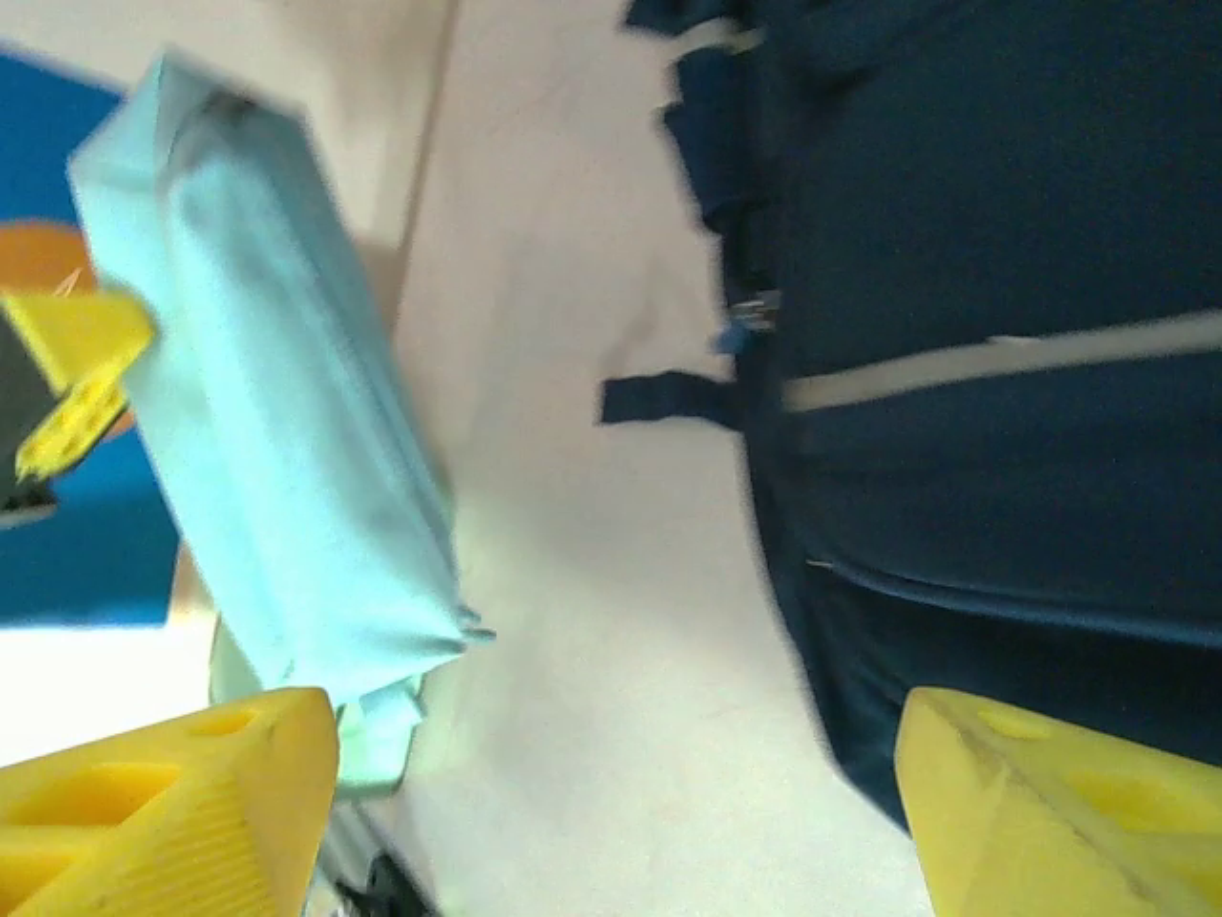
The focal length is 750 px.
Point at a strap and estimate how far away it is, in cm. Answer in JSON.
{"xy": [638, 400], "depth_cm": 38.6}
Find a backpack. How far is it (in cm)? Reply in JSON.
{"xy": [957, 195], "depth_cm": 18.0}
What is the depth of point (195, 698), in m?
0.660
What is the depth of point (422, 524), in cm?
28.5
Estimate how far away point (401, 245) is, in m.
0.676
